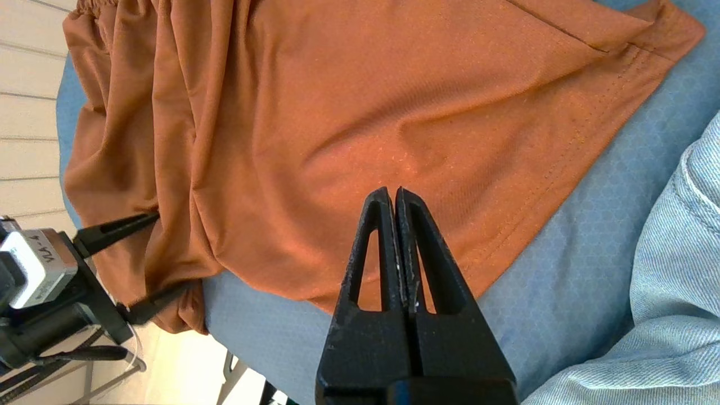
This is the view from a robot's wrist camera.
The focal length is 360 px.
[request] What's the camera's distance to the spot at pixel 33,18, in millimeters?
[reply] 834mm.
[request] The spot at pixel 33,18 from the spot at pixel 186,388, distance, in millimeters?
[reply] 1212mm.
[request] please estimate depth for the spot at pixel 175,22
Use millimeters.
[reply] 281mm.
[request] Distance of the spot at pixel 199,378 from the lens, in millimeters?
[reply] 1281mm.
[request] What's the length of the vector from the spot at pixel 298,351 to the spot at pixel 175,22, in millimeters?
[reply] 299mm.
